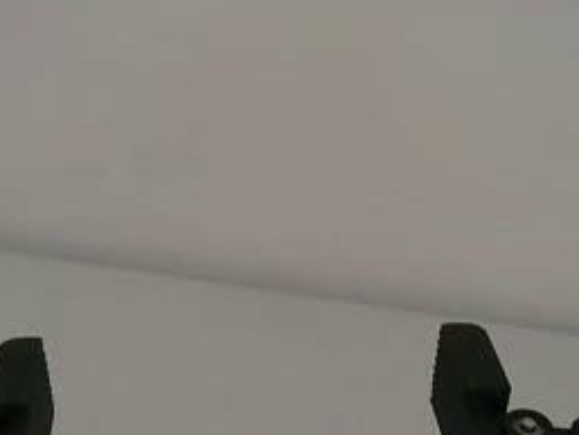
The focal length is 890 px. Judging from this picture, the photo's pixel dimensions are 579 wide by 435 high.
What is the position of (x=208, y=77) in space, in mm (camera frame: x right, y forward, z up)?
(-38, 407, 63)

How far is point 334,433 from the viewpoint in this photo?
1.134 feet

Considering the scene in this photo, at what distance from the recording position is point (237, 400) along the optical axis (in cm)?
35.6

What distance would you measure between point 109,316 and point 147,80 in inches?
4.37

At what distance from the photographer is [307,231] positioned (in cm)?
43.8

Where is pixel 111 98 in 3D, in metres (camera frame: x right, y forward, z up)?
(-0.084, 0.417, 0.056)

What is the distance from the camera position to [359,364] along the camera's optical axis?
0.38 m

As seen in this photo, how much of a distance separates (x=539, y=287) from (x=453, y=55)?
4.81 inches

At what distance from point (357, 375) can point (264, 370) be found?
1.55 inches

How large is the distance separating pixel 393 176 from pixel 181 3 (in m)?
0.12

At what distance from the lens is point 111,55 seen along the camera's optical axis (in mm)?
407

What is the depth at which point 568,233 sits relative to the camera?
42.1 centimetres

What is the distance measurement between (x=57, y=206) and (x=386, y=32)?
0.18 m

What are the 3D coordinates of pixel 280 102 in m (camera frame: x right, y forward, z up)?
(-0.005, 0.409, 0.052)

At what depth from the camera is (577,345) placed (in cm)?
42.7

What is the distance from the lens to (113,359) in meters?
0.37

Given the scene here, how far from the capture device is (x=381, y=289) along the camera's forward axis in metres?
0.44

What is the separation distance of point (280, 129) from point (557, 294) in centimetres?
15.4
